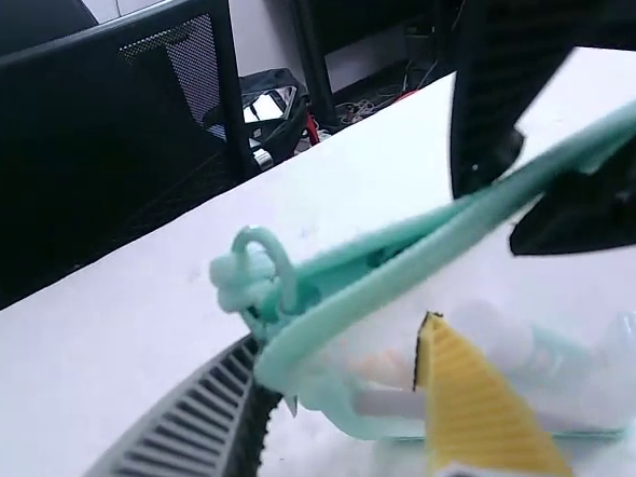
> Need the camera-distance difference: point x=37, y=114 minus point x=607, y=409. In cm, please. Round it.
Approximately 38 centimetres
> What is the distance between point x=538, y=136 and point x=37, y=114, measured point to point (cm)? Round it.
Approximately 60 centimetres
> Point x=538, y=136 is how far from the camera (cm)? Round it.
Approximately 53 centimetres
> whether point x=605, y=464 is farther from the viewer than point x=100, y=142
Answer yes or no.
No
